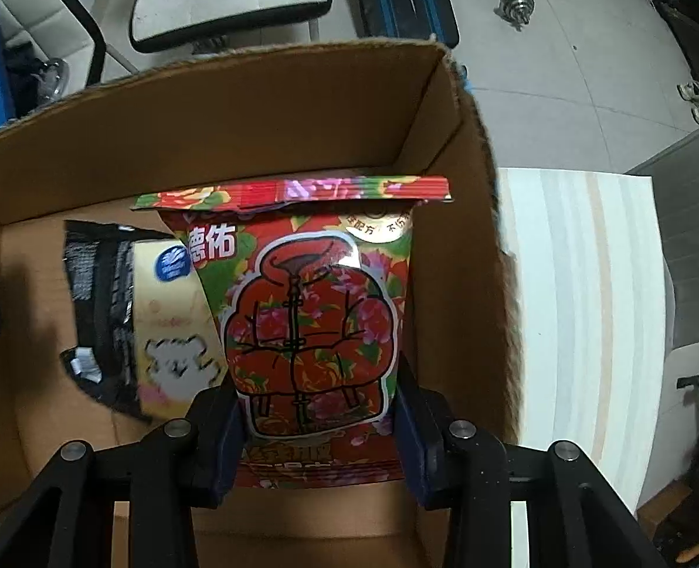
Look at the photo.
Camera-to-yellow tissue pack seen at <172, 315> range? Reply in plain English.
About 15.5 cm.
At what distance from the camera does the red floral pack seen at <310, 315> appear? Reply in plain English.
That's 8.4 cm.
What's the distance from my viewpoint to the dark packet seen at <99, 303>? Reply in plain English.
The dark packet seen at <99, 303> sits about 17.2 cm away.
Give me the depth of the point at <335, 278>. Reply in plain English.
Close to 8.3 cm.
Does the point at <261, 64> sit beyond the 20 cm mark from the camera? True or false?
false
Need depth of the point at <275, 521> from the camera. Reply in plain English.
Maybe 19.6 cm.
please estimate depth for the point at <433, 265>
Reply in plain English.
15.9 cm.
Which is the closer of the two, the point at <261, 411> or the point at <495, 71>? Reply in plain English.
The point at <261, 411>, it seems.
